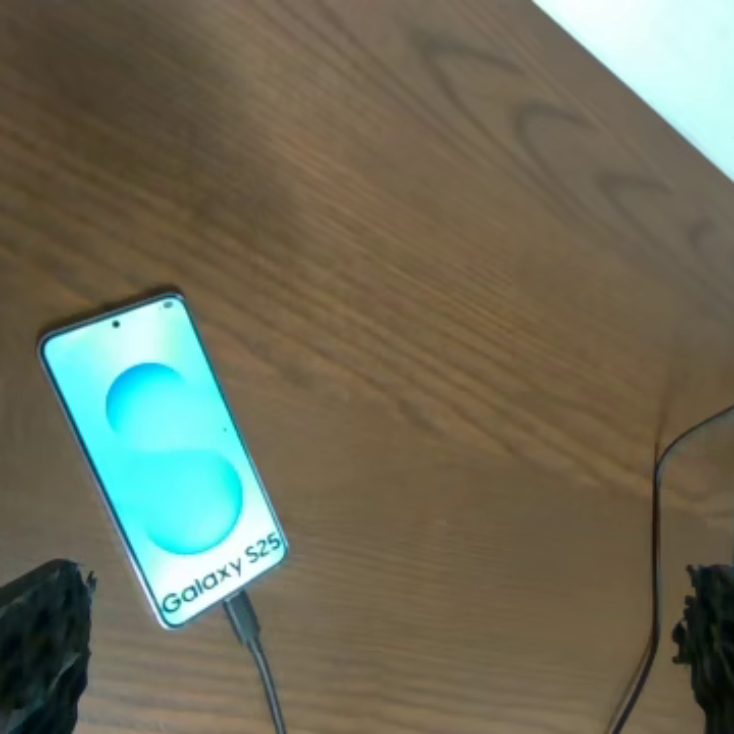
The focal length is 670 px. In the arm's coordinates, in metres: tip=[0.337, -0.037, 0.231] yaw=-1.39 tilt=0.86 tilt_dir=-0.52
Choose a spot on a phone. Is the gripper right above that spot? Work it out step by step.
Phone: at (125, 359)
Going straight down, the gripper lands at: (50, 513)
Offset right in the picture ≈ 0.024 m
Offset up in the picture ≈ 0.068 m
Picture right, in the arm's axes = (cos(yaw), sin(yaw)) = (cos(-1.39), sin(-1.39)) = (0.180, -0.984)
Picture up, in the arm's axes = (-sin(yaw), cos(yaw)) = (0.984, 0.180)
Move = offset right * picture right + offset up * picture up = 0.024 * (0.180, -0.984) + 0.068 * (0.984, 0.180) = (0.071, -0.011) m
Goal = tip + move = (0.337, -0.037) + (0.071, -0.011) = (0.408, -0.048) m
Length of the move = sqrt(0.071^2 + (-0.011)^2) = 0.072 m
Lined up (within 0.02 m)? 0.072 >= 0.02, so no
